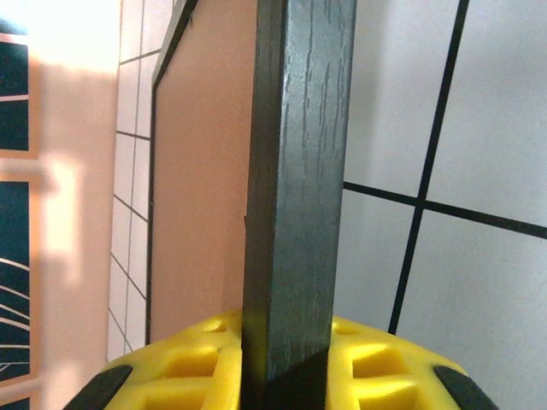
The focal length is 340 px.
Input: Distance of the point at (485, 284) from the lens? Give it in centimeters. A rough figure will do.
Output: 12 cm
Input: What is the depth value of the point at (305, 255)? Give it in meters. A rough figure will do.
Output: 0.06 m
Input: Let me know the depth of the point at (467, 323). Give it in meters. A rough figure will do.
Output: 0.13 m
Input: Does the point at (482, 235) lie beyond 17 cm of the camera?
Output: nope
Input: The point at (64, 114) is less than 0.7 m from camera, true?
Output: yep
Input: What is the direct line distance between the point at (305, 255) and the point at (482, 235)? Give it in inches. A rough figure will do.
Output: 4 in
